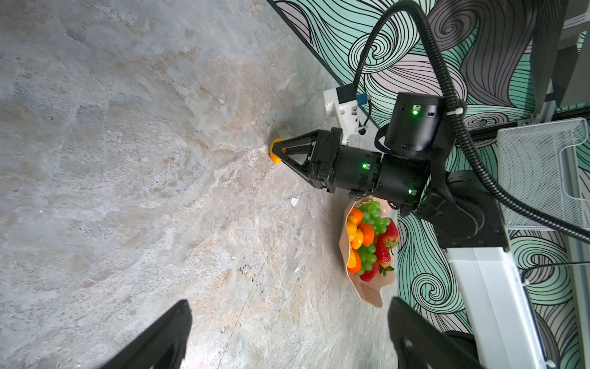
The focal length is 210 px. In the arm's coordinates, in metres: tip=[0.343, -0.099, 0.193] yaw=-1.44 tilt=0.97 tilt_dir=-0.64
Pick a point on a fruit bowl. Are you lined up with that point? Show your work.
Fruit bowl: pixel (369, 287)
Where the gripper would land if lowered vertically: (168, 259)
Offset right in the picture ~ 0.393 m
Offset up in the picture ~ -0.094 m
Picture right, in the arm's axes = (cos(yaw), sin(yaw)) = (cos(-1.44), sin(-1.44)) = (0.130, -0.991)
Picture up, in the arm's axes = (-sin(yaw), cos(yaw)) = (0.991, 0.130)
Move = offset right * picture right + offset up * picture up = 0.393 * (0.130, -0.991) + (-0.094) * (0.991, 0.130) = (-0.042, -0.402) m
Target = tip + move = (0.343, -0.099) + (-0.042, -0.402) = (0.301, -0.501) m
Length of the move = sqrt((-0.042)**2 + (-0.402)**2) = 0.404 m
Lined up (within 0.02 m)? 0.404 >= 0.02, so no
